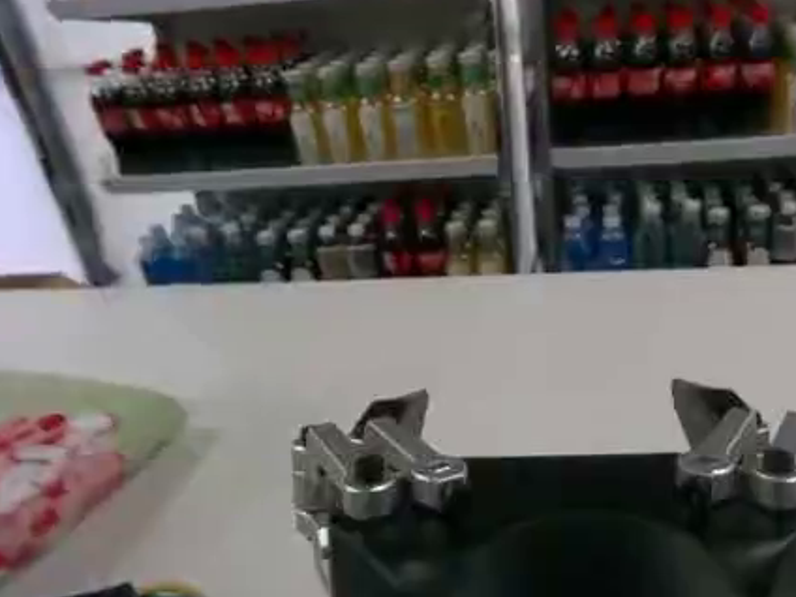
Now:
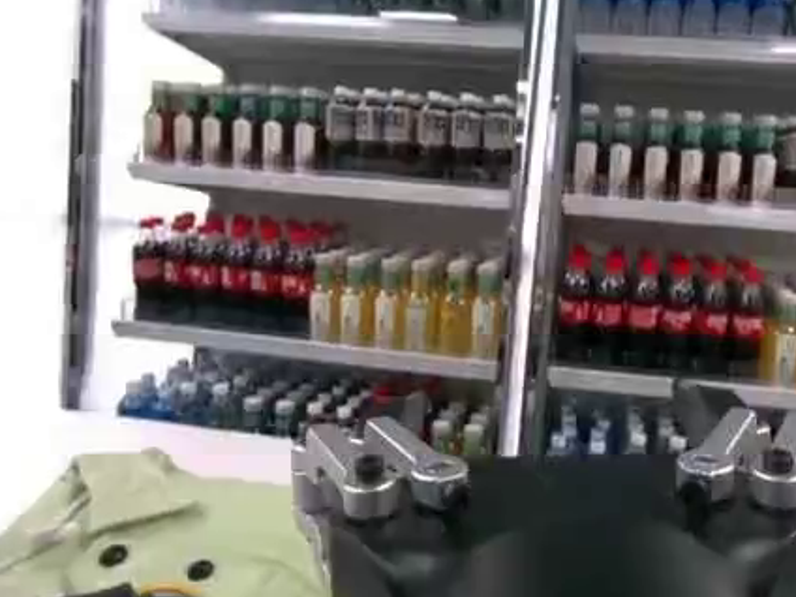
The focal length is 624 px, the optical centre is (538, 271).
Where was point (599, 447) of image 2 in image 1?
[614, 224]
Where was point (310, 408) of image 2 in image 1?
[322, 232]
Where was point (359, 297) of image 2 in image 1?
[341, 111]
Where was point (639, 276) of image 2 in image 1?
[634, 36]
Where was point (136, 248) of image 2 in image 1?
[94, 100]
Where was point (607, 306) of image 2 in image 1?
[603, 76]
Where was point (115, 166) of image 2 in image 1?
[37, 7]
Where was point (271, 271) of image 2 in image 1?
[242, 100]
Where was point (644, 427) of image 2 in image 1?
[658, 195]
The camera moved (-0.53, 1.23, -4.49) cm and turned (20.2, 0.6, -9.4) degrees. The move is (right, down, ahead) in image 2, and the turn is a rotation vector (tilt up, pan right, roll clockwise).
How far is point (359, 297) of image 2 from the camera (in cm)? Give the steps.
Same point in image 1: (341, 111)
Lens distortion: small
Without the rotation = (341, 111) rotated by (-20.2, -0.6, 9.4) degrees = (351, 304)
Disparity in x = 351 - 359 = -8 px, too small to triangulate
Estimated depth ≈ 135.4 cm
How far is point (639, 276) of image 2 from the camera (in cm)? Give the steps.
Same point in image 1: (634, 36)
Lens distortion: small
Without the rotation = (634, 36) rotated by (-20.2, -0.6, 9.4) degrees = (639, 282)
Disparity in y = 282 - 276 = 6 px, too small to triangulate
Estimated depth ≈ 131.1 cm
